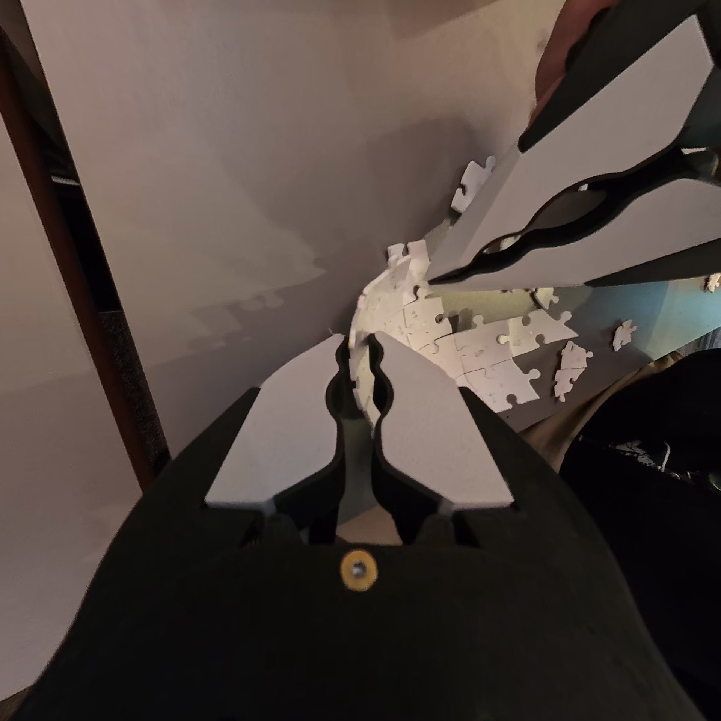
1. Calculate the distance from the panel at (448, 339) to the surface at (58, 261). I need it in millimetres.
About 172 millimetres.
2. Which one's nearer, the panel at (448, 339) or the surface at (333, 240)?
The surface at (333, 240).
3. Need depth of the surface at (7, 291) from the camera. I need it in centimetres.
About 9.8 centimetres.
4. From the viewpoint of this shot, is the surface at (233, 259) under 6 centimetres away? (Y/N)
N.
